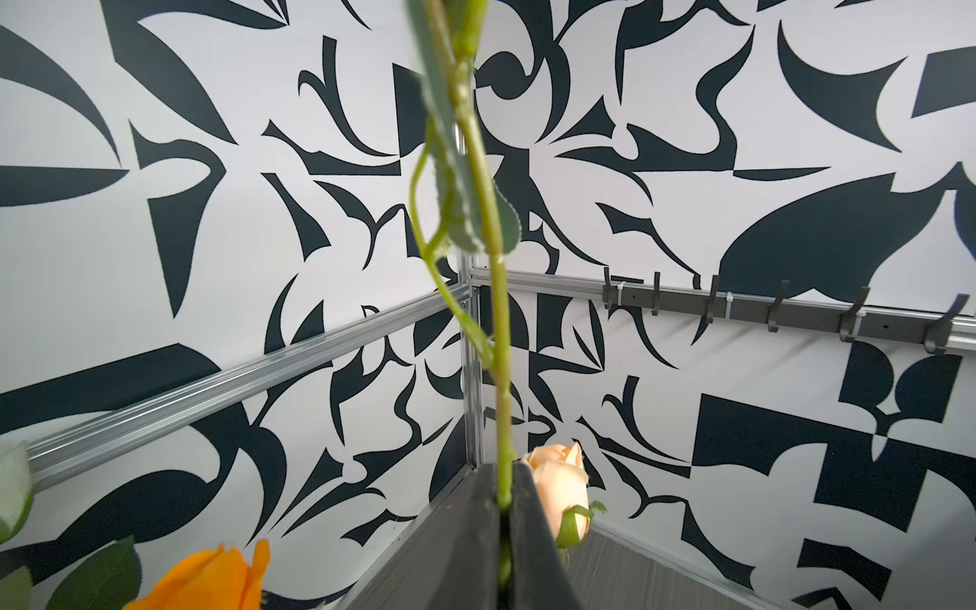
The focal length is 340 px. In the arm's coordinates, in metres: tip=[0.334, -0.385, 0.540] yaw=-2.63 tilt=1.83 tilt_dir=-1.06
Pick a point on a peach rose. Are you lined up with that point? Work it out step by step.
Peach rose: pixel (559, 486)
Spot straight below the gripper: (497, 488)
Offset right in the image ≈ 0.037 m
Offset up in the image ≈ 0.108 m
Image right, in the arm's axes = (cos(yaw), sin(yaw)) = (cos(-2.63), sin(-2.63)) = (-0.872, -0.490)
Image up, in the arm's axes = (-sin(yaw), cos(yaw)) = (0.490, -0.872)
Move = offset right · image right + offset up · image up = 0.037 · (-0.872, -0.490) + 0.108 · (0.490, -0.872) = (0.021, -0.112) m
New position = tip + move = (0.334, -0.385) + (0.021, -0.112) = (0.355, -0.497) m
Length of the move = √(0.021² + (-0.112)²) = 0.114 m
Lined up (within 0.02 m)? 0.114 ≥ 0.02, so no
